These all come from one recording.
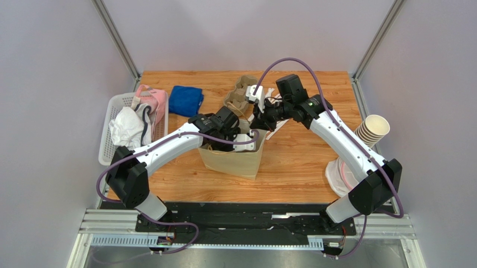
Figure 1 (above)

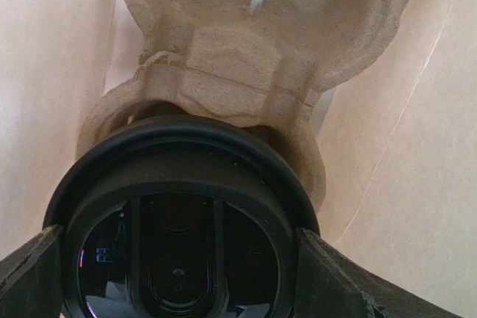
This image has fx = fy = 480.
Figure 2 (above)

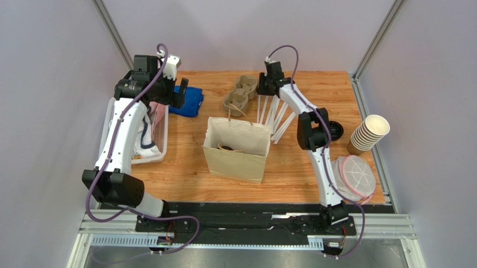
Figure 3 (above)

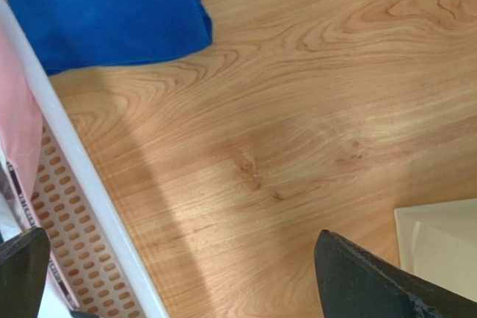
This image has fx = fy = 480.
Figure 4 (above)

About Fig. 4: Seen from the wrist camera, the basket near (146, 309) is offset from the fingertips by 25 mm to the left.
